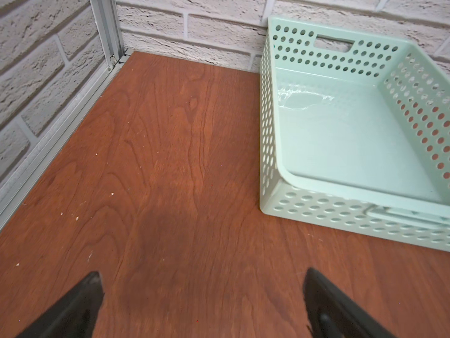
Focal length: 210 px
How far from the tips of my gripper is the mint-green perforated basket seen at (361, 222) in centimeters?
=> 19.2 centimeters
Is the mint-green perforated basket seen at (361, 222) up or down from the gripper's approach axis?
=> down
